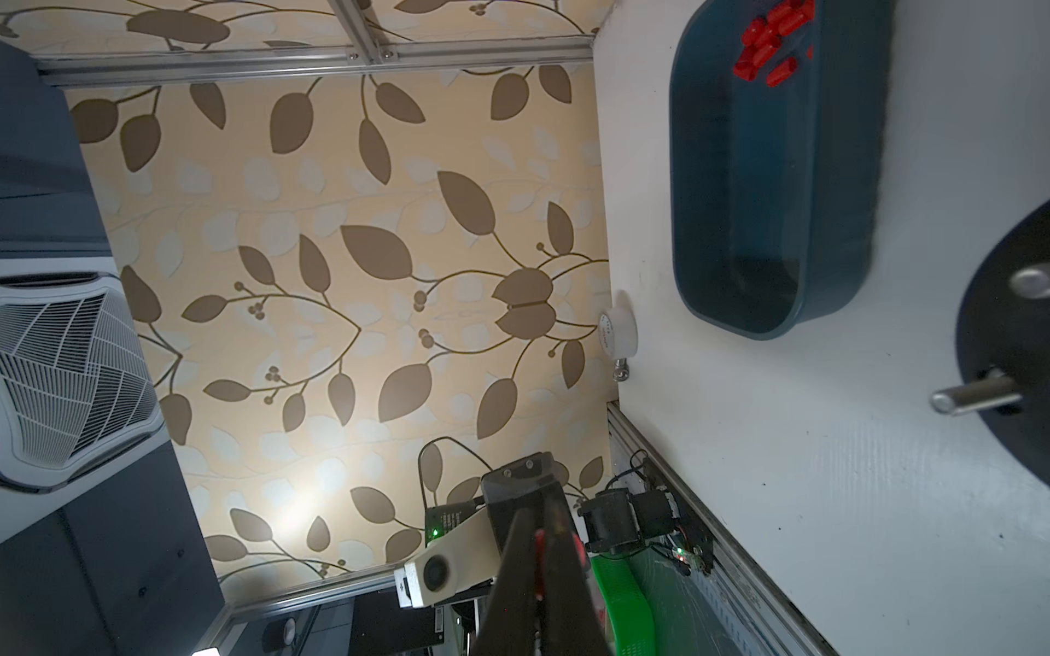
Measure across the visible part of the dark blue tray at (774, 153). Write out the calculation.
Real size ~ 16.4 cm
Edge pixels: (671, 169), (878, 169)
Size in the image = 878 - 671 = 207 px
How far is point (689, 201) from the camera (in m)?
0.378
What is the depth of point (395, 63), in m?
0.707
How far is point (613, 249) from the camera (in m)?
0.733
